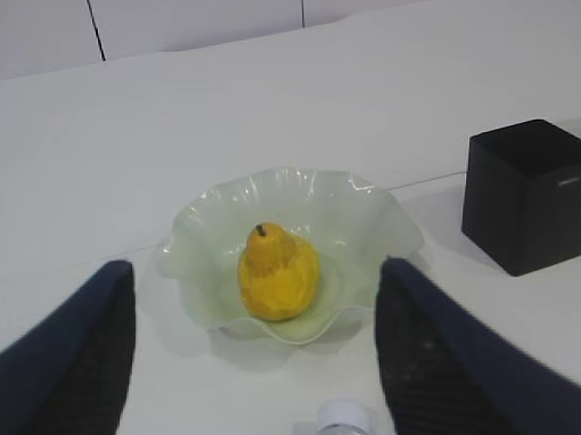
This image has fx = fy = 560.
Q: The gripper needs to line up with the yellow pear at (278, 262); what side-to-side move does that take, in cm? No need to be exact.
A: Right by 2 centimeters.
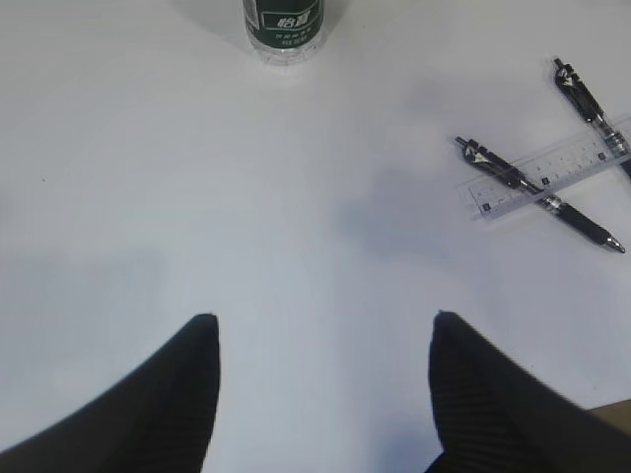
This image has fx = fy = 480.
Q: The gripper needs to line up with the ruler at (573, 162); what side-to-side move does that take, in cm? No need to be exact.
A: Right by 19 centimeters.
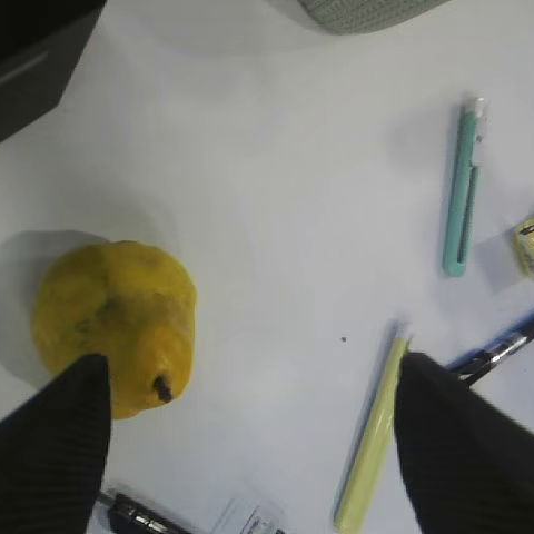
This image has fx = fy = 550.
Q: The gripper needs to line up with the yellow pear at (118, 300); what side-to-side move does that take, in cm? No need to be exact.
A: Left by 5 centimeters.
